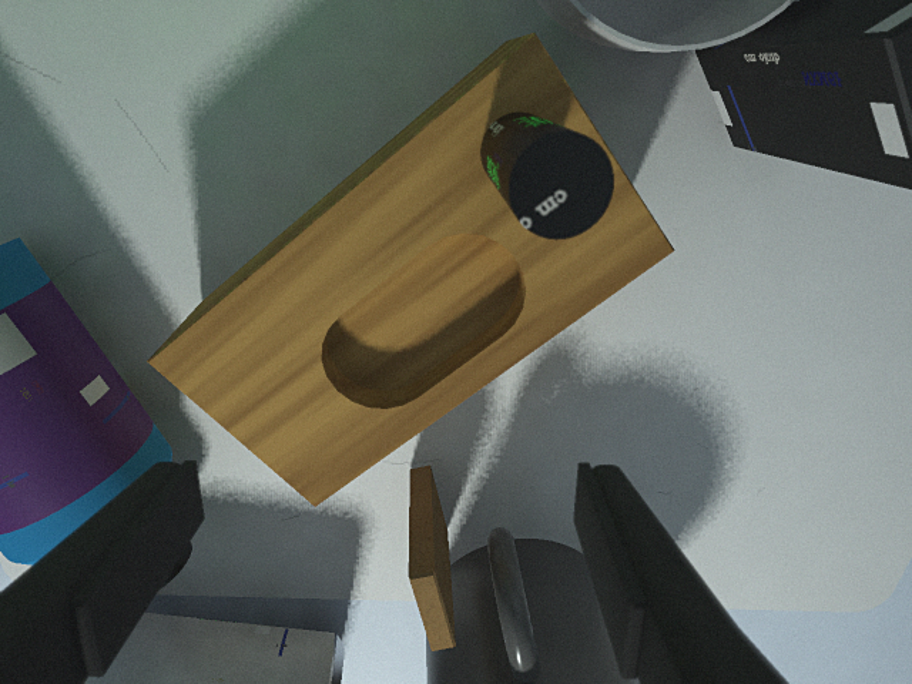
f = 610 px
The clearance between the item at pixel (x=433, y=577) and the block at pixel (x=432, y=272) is 3.4 centimeters.
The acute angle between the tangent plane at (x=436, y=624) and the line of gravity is 90°.
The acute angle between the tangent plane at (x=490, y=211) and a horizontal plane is 0°.
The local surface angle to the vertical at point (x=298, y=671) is 3°.
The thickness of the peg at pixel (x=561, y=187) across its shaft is 1.9 centimeters.
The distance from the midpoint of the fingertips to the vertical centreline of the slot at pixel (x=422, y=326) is 0.7 centimeters.
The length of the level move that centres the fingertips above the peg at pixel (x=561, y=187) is 5.3 centimeters.
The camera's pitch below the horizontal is 66°.
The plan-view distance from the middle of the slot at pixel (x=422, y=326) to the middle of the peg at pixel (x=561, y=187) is 5.3 centimeters.
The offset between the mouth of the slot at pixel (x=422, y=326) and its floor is 1.1 centimeters.
